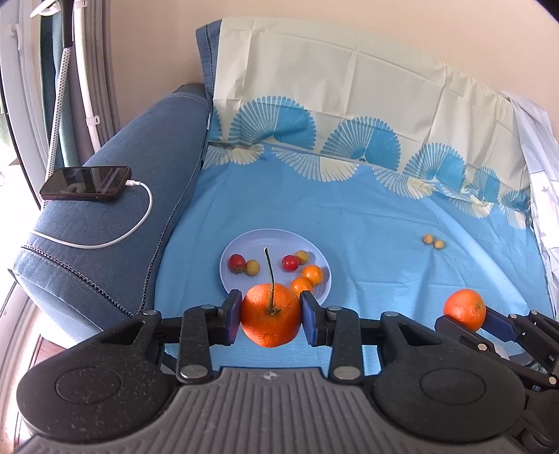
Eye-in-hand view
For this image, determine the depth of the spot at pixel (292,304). 12.9 centimeters
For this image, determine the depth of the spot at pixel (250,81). 61.8 centimeters
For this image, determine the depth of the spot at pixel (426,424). 3.7 centimeters
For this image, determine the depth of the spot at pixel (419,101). 62.7 centimeters
